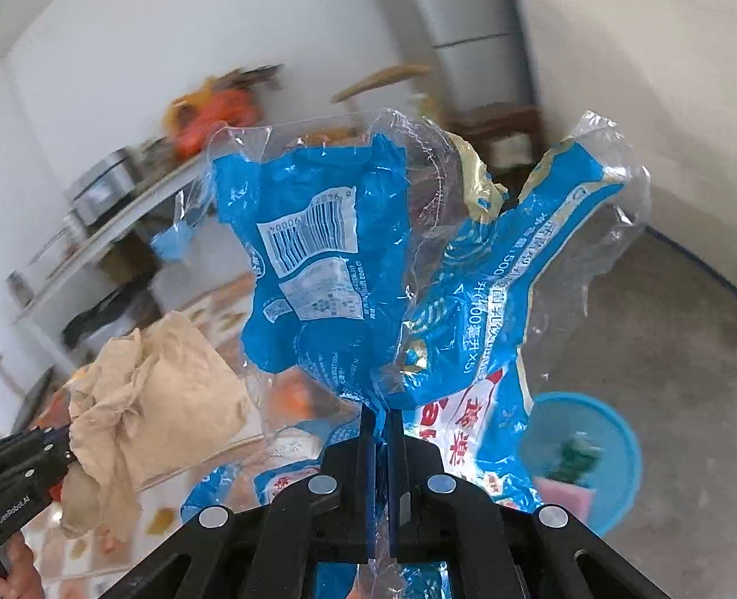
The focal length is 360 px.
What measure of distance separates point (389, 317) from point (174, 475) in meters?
0.27

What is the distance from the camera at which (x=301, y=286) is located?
10.9 centimetres

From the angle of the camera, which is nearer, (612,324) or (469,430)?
(469,430)

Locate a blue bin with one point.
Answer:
[589,457]

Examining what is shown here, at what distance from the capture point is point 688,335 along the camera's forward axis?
600 mm

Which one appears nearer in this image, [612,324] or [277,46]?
[612,324]

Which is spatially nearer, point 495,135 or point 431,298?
point 431,298

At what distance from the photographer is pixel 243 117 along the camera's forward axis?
103.8cm

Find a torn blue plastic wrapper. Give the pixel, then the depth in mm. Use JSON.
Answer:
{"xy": [318, 272], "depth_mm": 106}

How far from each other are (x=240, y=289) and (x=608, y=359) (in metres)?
0.77

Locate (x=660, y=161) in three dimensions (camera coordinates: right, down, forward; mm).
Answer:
(908, -467, 775)

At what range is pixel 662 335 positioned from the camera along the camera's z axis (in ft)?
2.10

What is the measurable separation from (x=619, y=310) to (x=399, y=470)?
929 mm

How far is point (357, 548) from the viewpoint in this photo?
6.1 cm

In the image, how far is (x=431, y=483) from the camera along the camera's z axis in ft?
0.24

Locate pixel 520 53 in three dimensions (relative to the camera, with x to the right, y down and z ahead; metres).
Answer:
(0.699, -1.197, 1.286)

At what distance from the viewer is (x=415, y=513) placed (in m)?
0.07

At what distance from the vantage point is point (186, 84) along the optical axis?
163.8 centimetres

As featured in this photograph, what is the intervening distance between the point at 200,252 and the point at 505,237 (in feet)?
5.18
